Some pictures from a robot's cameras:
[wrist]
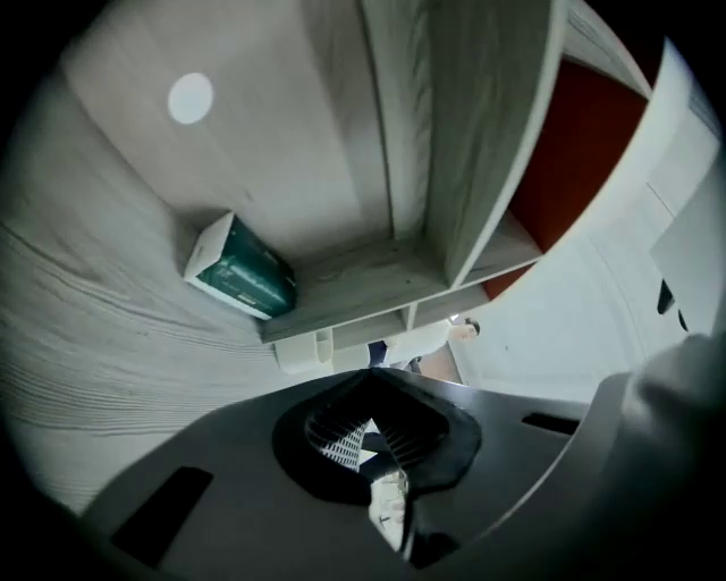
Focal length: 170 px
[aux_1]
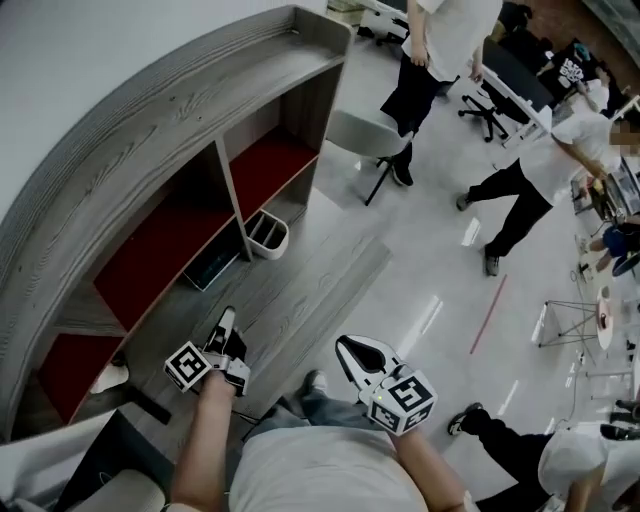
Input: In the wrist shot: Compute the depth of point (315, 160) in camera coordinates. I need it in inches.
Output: 6.2 inches.
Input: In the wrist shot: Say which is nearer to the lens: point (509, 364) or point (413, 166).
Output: Point (413, 166).
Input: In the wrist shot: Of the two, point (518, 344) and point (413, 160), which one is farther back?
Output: Point (518, 344).
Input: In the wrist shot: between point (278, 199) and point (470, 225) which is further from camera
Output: Point (278, 199).
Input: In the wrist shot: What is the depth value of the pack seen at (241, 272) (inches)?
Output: 7.2 inches.
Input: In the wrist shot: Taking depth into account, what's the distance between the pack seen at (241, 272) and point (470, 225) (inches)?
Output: 10.2 inches.
